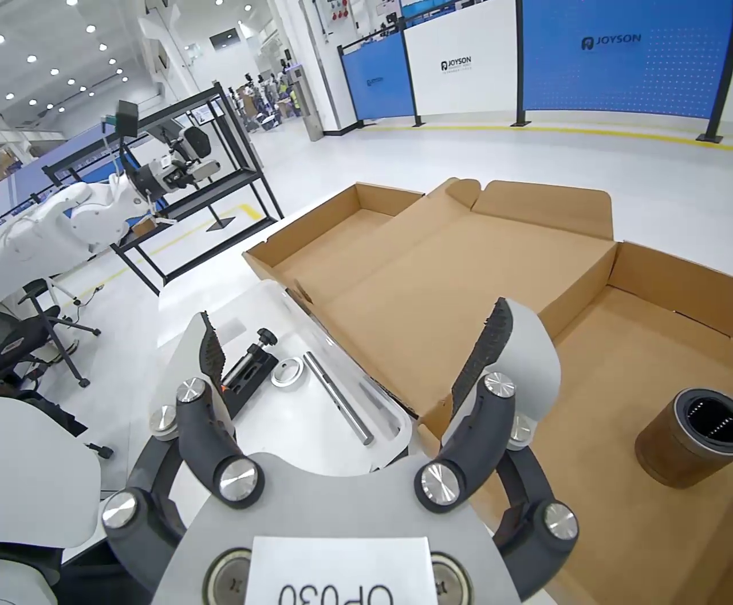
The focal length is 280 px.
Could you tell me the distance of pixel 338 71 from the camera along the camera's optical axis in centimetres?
387.3

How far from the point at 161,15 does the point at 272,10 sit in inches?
67.86

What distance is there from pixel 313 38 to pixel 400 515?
5.089 metres

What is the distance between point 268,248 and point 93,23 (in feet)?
18.335

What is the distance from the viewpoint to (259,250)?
22.89 inches

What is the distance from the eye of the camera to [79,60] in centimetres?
369.8

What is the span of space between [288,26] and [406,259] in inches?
201.02

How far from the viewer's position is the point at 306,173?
3333 mm

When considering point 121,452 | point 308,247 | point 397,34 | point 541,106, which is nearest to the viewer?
point 308,247

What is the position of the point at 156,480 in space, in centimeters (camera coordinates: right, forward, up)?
(-5.1, 7.1, -4.7)

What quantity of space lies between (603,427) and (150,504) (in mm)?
335

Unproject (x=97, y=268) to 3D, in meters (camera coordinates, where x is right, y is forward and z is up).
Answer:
(-3.167, 3.333, 0.394)

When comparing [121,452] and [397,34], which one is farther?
[397,34]

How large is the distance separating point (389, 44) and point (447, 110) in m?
1.056

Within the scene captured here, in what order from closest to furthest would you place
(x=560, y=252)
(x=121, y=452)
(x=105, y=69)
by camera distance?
(x=560, y=252)
(x=121, y=452)
(x=105, y=69)

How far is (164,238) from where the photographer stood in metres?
3.078

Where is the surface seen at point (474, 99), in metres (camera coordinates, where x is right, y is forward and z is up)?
(1.268, 2.704, 2.075)

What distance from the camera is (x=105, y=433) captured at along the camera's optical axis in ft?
4.347

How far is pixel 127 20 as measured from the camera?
3.497m

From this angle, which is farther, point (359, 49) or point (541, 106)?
point (359, 49)

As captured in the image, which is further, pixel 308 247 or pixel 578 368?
pixel 308 247

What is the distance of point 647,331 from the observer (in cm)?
27.4

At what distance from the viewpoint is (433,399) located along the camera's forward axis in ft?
0.807
